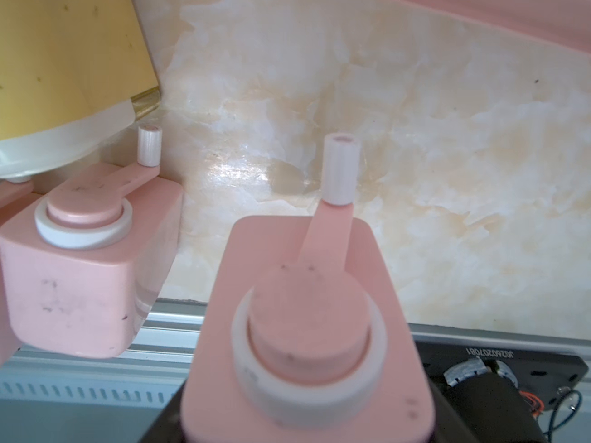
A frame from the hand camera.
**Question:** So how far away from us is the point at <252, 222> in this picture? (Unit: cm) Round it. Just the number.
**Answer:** 12

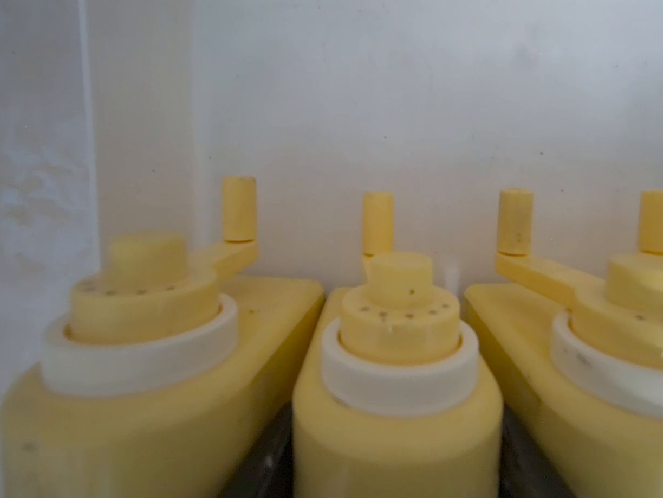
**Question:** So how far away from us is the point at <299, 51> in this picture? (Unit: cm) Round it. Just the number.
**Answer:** 13

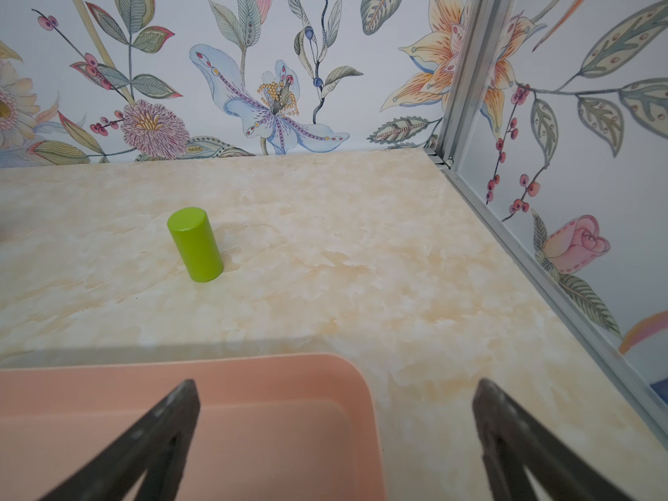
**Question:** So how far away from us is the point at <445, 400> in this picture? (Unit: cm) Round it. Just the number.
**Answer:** 19

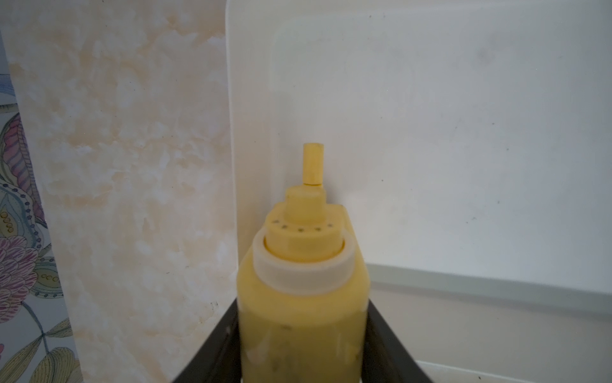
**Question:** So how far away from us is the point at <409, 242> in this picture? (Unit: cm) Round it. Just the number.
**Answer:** 14

